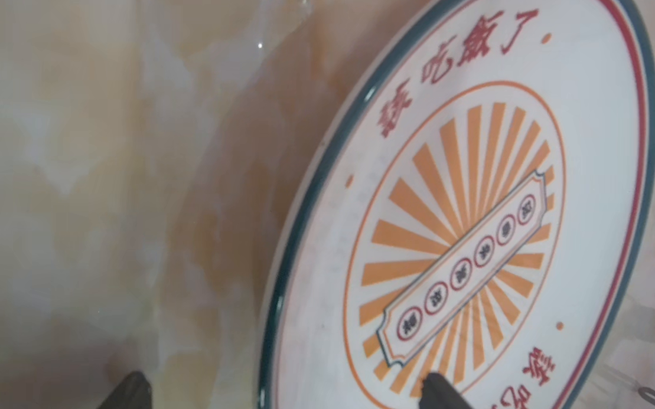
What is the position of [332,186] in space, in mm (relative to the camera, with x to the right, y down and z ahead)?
(1, -5, 106)

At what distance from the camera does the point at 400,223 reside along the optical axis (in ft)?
0.43

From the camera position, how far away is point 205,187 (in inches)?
3.73

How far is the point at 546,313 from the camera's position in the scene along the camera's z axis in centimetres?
20.9

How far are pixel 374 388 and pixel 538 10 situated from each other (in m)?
0.13

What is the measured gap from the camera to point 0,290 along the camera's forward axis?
0.246 ft

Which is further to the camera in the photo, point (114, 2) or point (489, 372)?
point (489, 372)

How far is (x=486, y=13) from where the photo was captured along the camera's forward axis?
11.3 centimetres

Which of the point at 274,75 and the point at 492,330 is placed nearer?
the point at 274,75

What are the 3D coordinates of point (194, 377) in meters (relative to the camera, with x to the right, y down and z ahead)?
(-0.037, 0.044, 0.109)

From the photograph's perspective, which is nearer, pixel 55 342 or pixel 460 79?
pixel 55 342

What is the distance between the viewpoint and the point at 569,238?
0.659ft

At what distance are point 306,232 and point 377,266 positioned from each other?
4.1 cm

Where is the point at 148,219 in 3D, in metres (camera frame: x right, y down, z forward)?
(-0.042, 0.003, 0.088)

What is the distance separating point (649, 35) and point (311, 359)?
0.23 meters

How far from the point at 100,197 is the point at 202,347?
1.92 inches

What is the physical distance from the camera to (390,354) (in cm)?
14.9

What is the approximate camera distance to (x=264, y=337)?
98 mm

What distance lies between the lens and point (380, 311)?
0.453 ft

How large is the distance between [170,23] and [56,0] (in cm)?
2.1

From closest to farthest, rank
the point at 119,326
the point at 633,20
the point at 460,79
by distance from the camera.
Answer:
the point at 119,326
the point at 460,79
the point at 633,20

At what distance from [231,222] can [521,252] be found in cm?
13.7

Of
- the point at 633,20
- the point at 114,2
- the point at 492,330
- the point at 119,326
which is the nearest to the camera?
the point at 114,2
